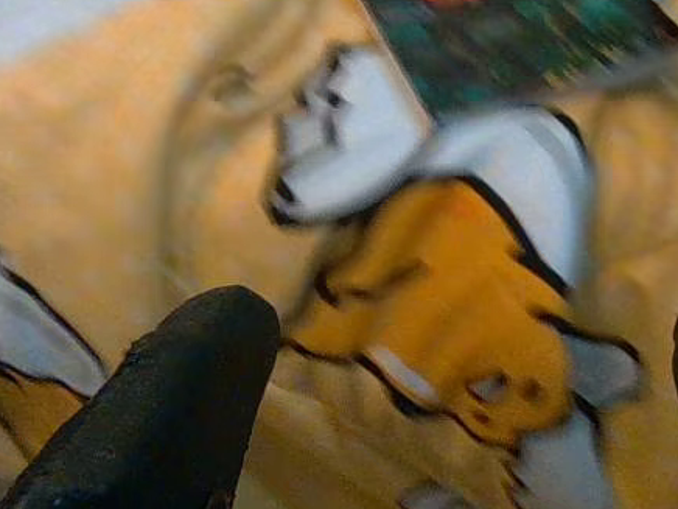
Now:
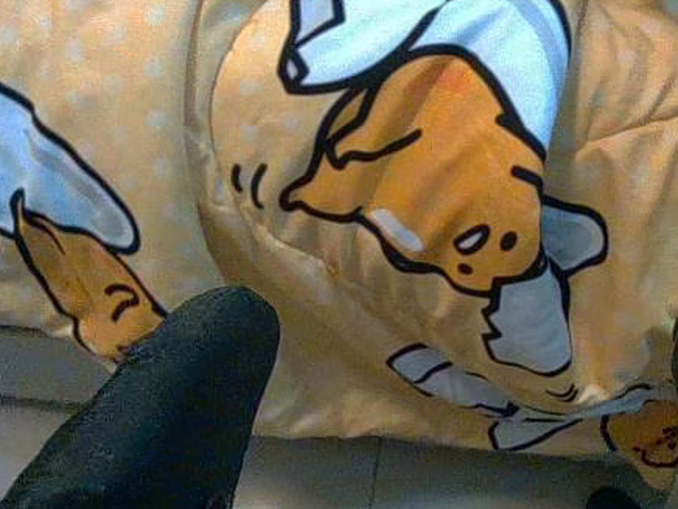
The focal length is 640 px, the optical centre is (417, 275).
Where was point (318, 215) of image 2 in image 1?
[312, 355]
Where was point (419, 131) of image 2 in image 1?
[423, 267]
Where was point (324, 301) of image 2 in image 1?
[323, 440]
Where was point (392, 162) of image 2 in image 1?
[394, 300]
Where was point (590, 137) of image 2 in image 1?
[615, 262]
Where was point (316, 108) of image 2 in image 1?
[307, 241]
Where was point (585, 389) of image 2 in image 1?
out of view
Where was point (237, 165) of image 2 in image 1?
hidden
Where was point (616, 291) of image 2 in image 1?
[656, 429]
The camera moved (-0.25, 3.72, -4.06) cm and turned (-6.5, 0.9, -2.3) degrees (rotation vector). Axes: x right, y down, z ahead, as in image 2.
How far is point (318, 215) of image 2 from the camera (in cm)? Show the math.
Same point in image 1: (312, 355)
Lens distortion: small
Without the rotation = (312, 355) rotated by (6.5, -0.9, 2.3) degrees = (301, 278)
Disparity in y = 278 - 215 = 63 px
Pixels from centre = 278 - 275 = 3 px
Depth = (focal length · move down - pixels from centre · move ahead) / disparity = (640 · 3.72 - 3 · (-4.06)) / 63 = (2380.8 - (-12.18)) / 63 = 2392.98 / 63 = 38.0 cm
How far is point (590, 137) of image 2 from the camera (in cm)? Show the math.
Same point in image 1: (615, 262)
Lens distortion: small
Without the rotation = (615, 262) rotated by (6.5, -0.9, 2.3) degrees = (607, 197)
Disparity in y = 197 - 137 = 60 px
Pixels from centre = 197 - 275 = -78 px
Depth = (focal length · move down - pixels from centre · move ahead) / disparity = (640 · 3.72 - (-78) · (-4.06)) / 60 = (2380.8 - 316.68) / 60 = 2064.12 / 60 = 34.4 cm
